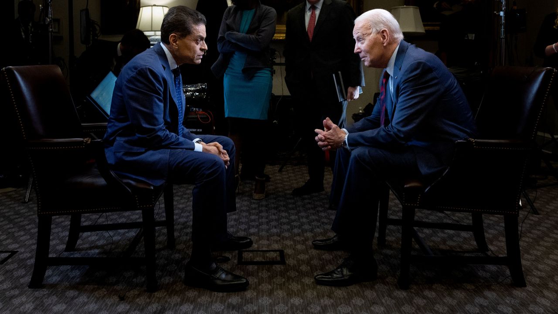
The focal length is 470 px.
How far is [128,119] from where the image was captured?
2.22 metres

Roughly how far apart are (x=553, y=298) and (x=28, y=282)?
236 cm

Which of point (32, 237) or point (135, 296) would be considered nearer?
point (135, 296)

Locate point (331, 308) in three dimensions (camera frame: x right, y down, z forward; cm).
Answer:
(22, 63, 197)

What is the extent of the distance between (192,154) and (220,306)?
0.68 meters

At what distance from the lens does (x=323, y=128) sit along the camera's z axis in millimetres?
3719

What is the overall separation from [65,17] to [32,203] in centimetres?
300

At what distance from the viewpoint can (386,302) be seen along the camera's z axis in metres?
2.03

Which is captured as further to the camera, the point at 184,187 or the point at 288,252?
the point at 184,187

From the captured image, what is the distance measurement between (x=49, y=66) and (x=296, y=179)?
2540 millimetres

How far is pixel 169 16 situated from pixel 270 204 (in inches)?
67.2

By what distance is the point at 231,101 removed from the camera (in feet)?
12.1

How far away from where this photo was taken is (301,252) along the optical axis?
8.53 feet

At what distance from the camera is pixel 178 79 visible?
2477 mm

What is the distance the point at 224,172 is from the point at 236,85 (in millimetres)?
1626

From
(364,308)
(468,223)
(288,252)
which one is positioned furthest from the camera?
(468,223)

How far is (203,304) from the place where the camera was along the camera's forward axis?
1995 mm

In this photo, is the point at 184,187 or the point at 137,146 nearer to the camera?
the point at 137,146

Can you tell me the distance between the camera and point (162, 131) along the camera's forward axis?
2.15 m

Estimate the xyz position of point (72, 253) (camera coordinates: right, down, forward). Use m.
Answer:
(-1.12, 0.52, 2.56)

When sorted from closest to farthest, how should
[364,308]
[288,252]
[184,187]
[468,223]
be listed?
[364,308] → [288,252] → [468,223] → [184,187]

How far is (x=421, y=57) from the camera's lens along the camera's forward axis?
85.4 inches

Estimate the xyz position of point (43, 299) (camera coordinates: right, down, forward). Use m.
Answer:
(-1.01, 0.61, 2.02)
